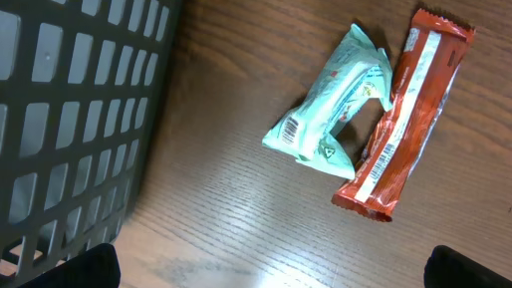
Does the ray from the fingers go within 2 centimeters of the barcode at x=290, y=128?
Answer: No.
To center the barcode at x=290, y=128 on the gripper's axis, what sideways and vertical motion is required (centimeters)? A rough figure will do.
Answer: Right: 2 centimeters and down: 3 centimeters.
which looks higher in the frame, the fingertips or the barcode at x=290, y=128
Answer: The barcode at x=290, y=128.
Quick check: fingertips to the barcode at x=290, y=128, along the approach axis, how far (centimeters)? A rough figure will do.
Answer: 17 centimeters.
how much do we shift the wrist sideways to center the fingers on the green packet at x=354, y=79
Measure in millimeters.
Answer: Right: 63 millimeters.
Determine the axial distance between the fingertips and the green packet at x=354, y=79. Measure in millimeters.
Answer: 167 millimeters.
